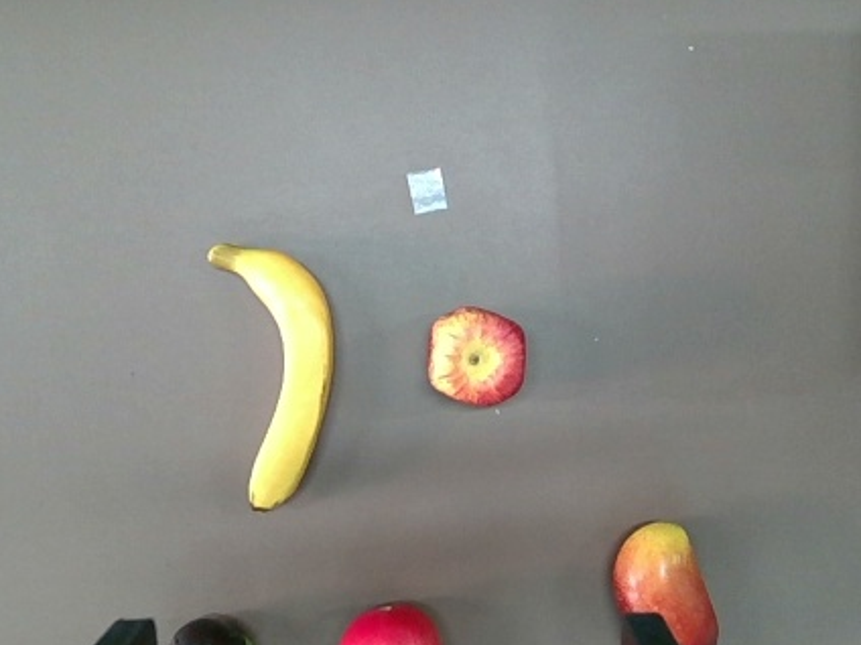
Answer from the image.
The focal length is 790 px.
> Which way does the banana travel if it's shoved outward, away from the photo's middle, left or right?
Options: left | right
left
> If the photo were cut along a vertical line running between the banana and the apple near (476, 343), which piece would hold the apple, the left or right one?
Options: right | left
right
